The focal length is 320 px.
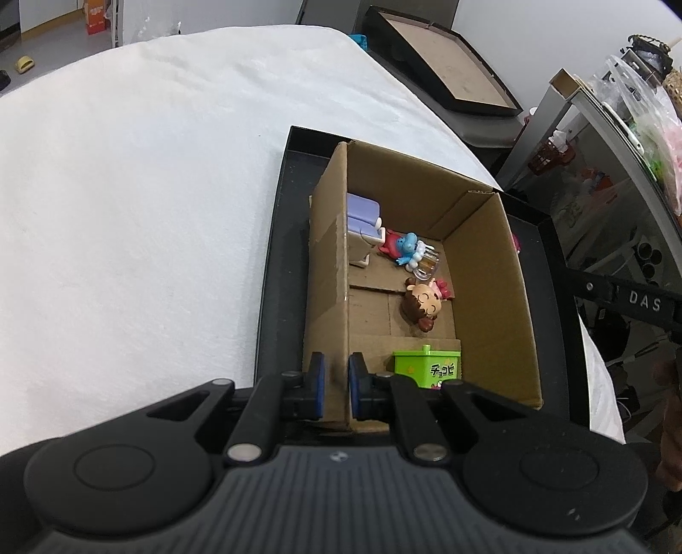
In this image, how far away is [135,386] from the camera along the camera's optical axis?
192mm

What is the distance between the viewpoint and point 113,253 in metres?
0.227

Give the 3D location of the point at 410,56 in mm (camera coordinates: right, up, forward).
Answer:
(164, 505, 558)

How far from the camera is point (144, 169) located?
27.1cm

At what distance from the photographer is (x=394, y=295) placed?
0.295 m

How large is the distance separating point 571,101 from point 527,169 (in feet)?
1.083

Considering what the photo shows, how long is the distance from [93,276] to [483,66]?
1.107 metres

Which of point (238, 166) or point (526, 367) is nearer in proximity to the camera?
point (526, 367)

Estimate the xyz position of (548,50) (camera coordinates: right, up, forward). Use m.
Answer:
(0.611, 0.673, 0.568)

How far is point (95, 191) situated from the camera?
9.52 inches

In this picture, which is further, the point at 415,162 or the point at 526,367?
the point at 415,162

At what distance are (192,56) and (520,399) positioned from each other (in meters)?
0.618

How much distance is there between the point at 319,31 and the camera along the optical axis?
0.528 m

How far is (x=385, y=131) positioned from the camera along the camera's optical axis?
0.421m

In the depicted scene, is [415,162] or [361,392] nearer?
[361,392]

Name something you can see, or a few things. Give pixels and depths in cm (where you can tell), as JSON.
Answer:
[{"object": "white cloth", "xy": [149, 192], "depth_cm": 26.3}, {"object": "brown-haired doll", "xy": [424, 303], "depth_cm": 26.8}, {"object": "cardboard box", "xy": [490, 273], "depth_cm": 26.2}, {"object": "green block", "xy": [426, 369], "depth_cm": 21.7}, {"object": "lilac toy", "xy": [362, 217], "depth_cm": 25.8}, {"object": "red hat", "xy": [390, 243]}]

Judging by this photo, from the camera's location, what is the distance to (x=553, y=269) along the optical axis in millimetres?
410

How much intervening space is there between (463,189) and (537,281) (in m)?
0.233
